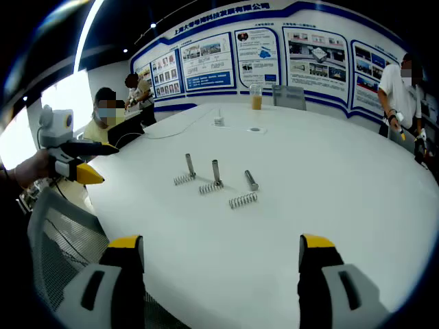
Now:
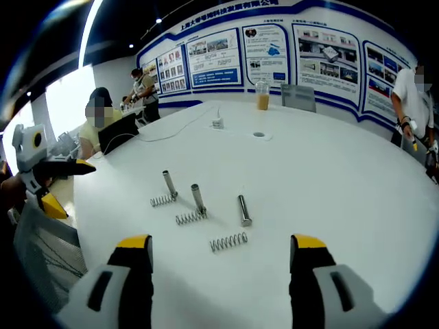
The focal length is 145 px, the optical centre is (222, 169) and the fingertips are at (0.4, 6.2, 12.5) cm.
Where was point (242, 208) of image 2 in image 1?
[249, 178]
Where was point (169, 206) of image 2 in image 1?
[190, 183]
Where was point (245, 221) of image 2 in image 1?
[254, 185]
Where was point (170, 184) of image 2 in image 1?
[190, 165]
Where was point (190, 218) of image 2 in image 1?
[210, 188]
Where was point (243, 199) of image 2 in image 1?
[249, 173]
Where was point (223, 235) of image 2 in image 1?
[238, 195]
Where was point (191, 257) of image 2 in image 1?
[214, 214]
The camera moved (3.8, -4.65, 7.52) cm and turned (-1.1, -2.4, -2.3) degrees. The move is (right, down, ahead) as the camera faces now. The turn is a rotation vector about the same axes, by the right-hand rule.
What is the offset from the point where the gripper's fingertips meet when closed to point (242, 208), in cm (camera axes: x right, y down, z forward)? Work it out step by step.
Match in image 1: (249, 178)
Lens distortion: small
With the camera's turn undone = (249, 178) rotated by (1.1, 2.4, 2.3) degrees = (255, 176)
Disparity in y = 176 - 208 = -32 px
Pixels from centre = 176 - 169 = 7 px
Depth = (focal length * move down - pixels from centre * move ahead) / disparity = (145 * (-4.65) - 7 * 7.52) / (-32) = (-674.25 - 52.64) / (-32) = -726.89 / (-32) = 22.7 cm
Right of the camera: about 3.3 cm
Down from the camera: about 6.2 cm
From the fingertips = (right, down, depth) - fingertips = (3.3, 6.2, 22.7) - (0.4, 6.2, 12.5) = (2.9, 0.0, 10.2) cm
Between the fingers? no
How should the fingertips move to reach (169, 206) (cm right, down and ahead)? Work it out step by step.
Match in image 1: (190, 183)
Lens distortion: too large to triangulate
Depth by eye: about 25.2 cm
Right of the camera: about -9.8 cm
Down from the camera: about 6.9 cm
From the fingertips = (right, down, depth) - fingertips = (-9.8, 6.9, 25.2) - (0.4, 6.2, 12.5) = (-10.2, 0.7, 12.7) cm
Between the fingers? no
